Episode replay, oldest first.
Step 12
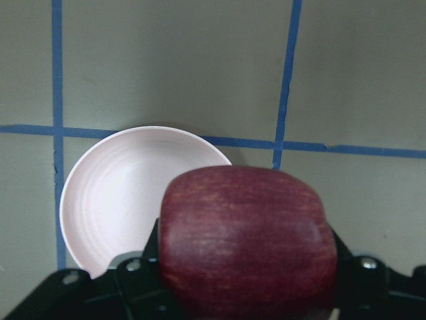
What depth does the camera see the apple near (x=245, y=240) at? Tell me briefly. Maybe 4.6 inches.
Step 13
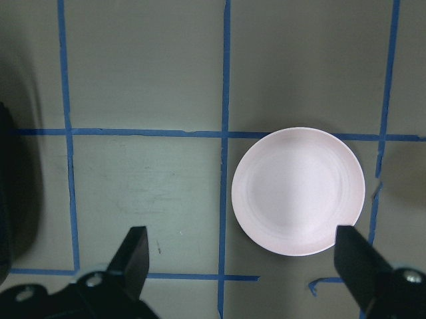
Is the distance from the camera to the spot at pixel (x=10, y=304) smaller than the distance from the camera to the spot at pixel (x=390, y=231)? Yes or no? yes
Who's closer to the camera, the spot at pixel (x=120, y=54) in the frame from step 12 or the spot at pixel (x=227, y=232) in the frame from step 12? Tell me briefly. The spot at pixel (x=227, y=232) in the frame from step 12 is nearer.
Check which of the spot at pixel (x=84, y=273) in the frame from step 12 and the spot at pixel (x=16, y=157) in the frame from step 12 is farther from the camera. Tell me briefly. The spot at pixel (x=16, y=157) in the frame from step 12 is further away.
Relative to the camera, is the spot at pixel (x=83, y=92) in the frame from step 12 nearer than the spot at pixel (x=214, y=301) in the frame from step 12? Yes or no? no
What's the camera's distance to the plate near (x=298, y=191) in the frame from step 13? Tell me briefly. About 19.0 inches from the camera.
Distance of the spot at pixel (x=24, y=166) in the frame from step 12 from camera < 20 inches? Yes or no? yes
